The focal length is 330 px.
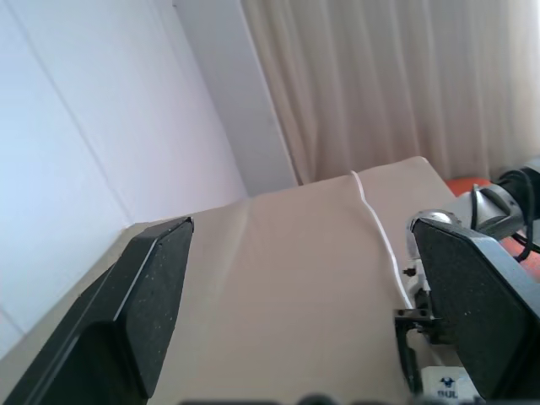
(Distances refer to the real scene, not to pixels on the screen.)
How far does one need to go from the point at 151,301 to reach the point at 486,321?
0.071 m

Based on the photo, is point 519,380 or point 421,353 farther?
point 421,353

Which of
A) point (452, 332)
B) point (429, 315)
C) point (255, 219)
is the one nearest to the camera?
point (452, 332)

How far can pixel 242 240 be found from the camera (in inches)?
26.21

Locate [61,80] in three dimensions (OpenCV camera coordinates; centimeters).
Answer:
(-49.4, -29.2, 78.0)

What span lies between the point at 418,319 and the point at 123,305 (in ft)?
1.022

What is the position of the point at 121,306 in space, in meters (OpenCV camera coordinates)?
(-0.027, 0.019, 0.060)

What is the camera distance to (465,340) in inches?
3.03

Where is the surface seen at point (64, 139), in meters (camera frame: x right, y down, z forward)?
(-0.472, -0.147, 0.759)

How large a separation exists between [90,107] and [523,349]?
0.973 meters

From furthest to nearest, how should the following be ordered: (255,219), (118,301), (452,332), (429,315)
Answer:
1. (255,219)
2. (429,315)
3. (452,332)
4. (118,301)

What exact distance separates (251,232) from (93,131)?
50.1cm

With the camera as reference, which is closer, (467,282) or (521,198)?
(467,282)

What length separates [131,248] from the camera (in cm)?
7.5

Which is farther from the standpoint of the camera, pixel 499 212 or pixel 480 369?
pixel 499 212

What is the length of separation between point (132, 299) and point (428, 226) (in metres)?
0.078

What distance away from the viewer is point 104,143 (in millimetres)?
864

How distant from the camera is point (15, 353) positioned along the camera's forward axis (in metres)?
0.559

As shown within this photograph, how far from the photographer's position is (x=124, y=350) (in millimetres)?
62

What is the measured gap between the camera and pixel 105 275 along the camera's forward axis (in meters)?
0.068

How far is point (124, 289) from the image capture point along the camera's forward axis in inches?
2.51

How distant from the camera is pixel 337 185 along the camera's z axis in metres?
0.736

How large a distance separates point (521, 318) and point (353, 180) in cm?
69.4
